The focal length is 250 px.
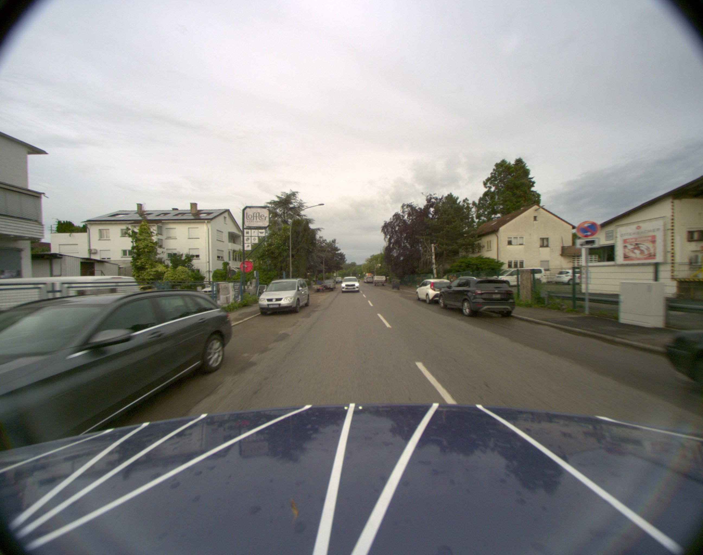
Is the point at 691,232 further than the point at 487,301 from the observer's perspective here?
Yes

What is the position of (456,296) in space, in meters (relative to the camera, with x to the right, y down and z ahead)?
(4.46, 0.69, 10.68)

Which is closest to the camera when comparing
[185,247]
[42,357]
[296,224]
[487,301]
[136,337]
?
[136,337]

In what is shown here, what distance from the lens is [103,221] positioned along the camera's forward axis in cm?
3236

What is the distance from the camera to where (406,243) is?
41.6 meters

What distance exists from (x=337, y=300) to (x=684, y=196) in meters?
18.7

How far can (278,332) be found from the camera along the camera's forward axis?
8.01m

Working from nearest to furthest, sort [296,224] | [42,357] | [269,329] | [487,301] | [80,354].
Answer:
[80,354] < [42,357] < [269,329] < [487,301] < [296,224]

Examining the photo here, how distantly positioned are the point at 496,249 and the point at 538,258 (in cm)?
465

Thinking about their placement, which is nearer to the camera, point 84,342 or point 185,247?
point 84,342

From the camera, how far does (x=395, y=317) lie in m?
10.3

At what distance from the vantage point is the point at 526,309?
11260 mm

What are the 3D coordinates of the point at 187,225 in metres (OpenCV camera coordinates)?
(-22.04, -7.23, 32.90)

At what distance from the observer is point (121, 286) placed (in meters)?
7.70

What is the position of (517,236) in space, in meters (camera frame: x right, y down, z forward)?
(19.45, -5.10, 29.17)

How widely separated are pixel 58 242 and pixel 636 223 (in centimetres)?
5742

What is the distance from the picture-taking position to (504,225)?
29021mm

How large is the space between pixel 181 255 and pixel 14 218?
20.0m

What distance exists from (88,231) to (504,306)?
156ft

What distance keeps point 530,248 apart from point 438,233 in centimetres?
1141

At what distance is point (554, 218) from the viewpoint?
29057 millimetres

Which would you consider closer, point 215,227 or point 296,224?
point 296,224

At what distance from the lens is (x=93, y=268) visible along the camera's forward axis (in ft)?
85.4
